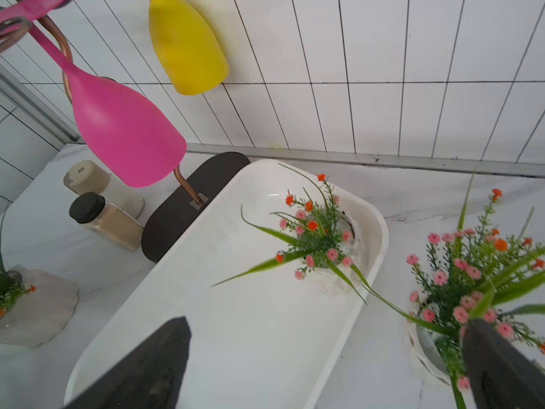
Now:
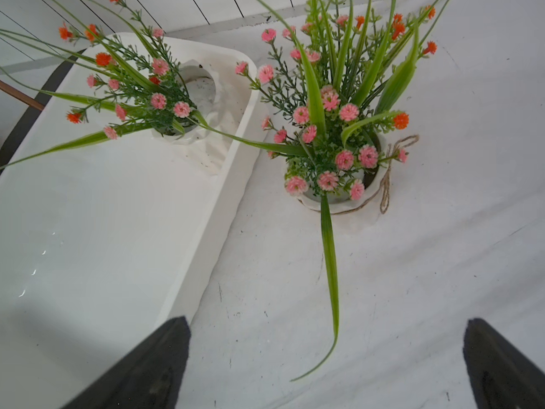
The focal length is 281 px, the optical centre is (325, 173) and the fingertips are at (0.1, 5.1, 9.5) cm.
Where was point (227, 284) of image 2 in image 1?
out of view
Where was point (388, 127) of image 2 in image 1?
[531, 347]
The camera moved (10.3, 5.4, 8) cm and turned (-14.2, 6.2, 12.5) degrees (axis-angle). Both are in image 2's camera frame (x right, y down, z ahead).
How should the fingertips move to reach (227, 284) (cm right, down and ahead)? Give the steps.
Same point in image 1: out of view, so can't triangulate
Estimated depth ~ 27.8 cm
Right of the camera ~ -9.7 cm
Down from the camera ~ 10.2 cm
Offset = (right, down, depth) - fingertips = (-9.7, 10.2, 27.8) - (0.1, 5.1, 9.5) = (-9.8, 5.1, 18.3) cm
Between the fingers? no
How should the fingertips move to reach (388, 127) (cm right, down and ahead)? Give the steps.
Same point in image 1: (531, 347)
Lens distortion: small
Corrected for the turn = (531, 347) rotated by (14.2, -6.2, -12.5) degrees = (492, 218)
Shift in x = 492 - 388 = 104 px
Pixels from centre = 492 - 325 = 167 px
Depth = (focal length * move right - pixels from centre * move ahead) / shift = (281 * 10.3 - 167 * 8) / 104 = (2894.3 - 1336) / 104 = 1558.3 / 104 = 15.0 cm
Right of the camera ~ 3.3 cm
Down from the camera ~ -2.2 cm
Offset = (right, down, depth) - fingertips = (3.3, -2.2, 15.0) - (0.1, 5.1, 9.5) = (3.2, -7.3, 5.5) cm
Between the fingers? no
